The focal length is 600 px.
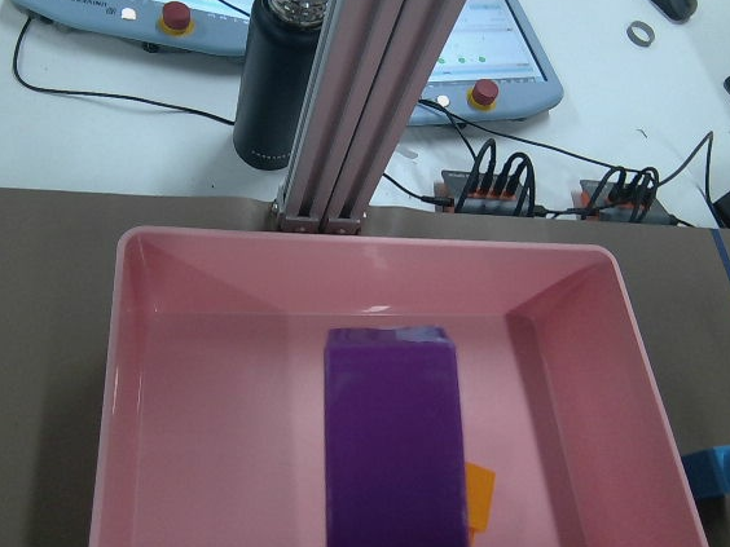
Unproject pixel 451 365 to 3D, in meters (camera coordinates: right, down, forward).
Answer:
(0.019, 0.021, 0.136)

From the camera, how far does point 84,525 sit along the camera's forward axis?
353 millimetres

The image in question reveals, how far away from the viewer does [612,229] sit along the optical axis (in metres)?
0.572

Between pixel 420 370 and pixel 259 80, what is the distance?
1.457 ft

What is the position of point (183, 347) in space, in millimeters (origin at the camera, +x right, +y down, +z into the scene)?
(-126, 51, 414)

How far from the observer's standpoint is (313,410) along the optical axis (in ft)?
1.371

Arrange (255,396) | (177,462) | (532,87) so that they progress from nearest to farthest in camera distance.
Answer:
(177,462) < (255,396) < (532,87)

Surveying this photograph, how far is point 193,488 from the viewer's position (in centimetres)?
37.6

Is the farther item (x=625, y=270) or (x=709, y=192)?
(x=709, y=192)

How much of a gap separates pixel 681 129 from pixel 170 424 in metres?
0.775

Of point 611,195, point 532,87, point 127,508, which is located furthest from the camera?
point 532,87

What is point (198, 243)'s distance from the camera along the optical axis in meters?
0.354

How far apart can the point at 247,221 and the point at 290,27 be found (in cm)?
15.9

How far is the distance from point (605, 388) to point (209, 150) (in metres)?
0.440

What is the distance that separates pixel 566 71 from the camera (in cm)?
82.7

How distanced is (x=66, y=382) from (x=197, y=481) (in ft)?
0.351

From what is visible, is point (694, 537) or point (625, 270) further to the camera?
point (625, 270)

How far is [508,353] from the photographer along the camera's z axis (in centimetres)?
48.0

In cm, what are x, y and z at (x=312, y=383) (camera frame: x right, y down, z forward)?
(-3.7, 7.8, 42.7)

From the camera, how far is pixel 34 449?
364 mm

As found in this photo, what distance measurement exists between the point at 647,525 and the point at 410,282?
21.2 centimetres

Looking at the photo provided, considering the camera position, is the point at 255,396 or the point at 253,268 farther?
the point at 255,396

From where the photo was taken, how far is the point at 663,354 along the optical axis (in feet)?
1.707
